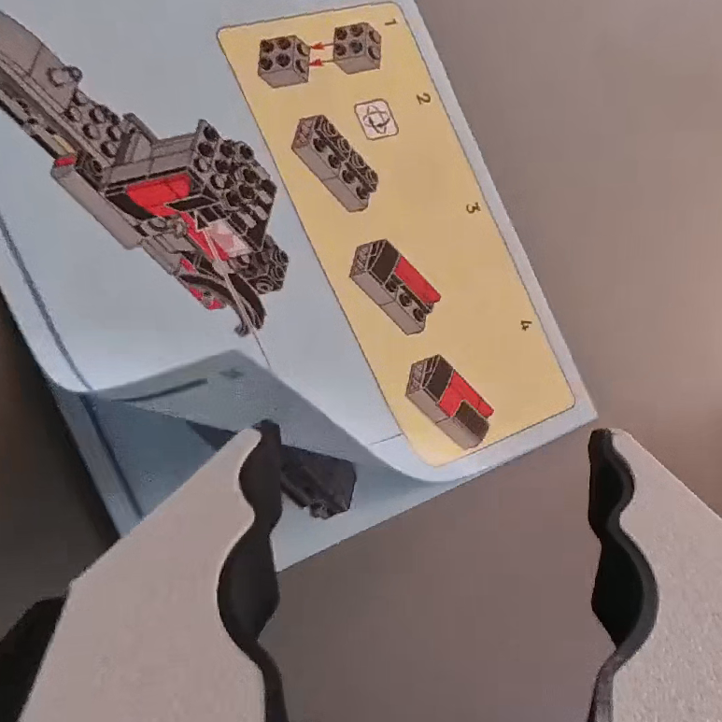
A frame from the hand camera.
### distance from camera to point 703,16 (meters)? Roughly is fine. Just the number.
0.27

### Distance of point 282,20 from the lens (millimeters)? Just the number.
217

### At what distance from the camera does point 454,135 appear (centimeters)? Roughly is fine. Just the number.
22

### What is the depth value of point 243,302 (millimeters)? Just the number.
189

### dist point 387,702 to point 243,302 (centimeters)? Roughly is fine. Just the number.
10

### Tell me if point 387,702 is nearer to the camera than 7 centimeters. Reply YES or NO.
NO

